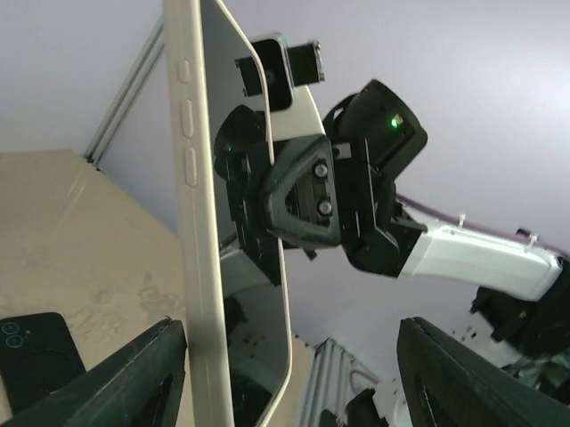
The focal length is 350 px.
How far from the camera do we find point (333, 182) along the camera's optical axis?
200mm

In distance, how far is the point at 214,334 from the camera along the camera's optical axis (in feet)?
0.312

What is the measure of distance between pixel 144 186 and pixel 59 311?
0.435 m

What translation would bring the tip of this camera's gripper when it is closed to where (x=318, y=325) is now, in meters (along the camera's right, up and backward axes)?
(0.077, -0.236, -0.754)

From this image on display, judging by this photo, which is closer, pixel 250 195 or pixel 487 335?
pixel 250 195

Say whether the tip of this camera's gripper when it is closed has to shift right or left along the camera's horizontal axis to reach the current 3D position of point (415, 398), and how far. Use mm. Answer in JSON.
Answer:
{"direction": "right", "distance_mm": 31}

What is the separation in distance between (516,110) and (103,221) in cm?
81.4

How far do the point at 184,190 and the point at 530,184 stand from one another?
77.5 centimetres

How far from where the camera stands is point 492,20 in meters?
0.630

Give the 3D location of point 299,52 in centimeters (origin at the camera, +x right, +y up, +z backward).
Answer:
(0.8, 9.3, -19.7)

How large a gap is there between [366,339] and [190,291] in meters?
0.825

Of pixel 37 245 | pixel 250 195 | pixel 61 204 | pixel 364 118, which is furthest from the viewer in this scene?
pixel 61 204

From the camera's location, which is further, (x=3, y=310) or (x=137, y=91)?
(x=137, y=91)

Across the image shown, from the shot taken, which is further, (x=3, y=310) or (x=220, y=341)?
(x=3, y=310)

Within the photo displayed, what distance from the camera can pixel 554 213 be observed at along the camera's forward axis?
0.684m

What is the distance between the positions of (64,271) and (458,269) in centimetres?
53.2

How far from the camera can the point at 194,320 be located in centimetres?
9.6

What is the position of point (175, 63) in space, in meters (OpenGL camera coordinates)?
(-0.031, 0.043, -0.098)

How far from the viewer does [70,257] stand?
0.544m

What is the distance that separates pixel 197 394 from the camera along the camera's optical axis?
0.307 feet

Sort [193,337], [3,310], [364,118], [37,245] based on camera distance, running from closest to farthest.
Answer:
[193,337], [364,118], [3,310], [37,245]

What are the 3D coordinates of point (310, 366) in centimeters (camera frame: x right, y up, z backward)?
(5.0, -31.5, -72.2)

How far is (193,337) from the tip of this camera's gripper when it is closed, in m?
0.027

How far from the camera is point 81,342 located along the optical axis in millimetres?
447

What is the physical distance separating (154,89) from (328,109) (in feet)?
1.302

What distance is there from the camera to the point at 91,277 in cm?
53.8

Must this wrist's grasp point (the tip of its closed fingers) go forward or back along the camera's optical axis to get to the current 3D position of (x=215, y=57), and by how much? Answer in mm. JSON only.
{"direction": "forward", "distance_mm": 29}
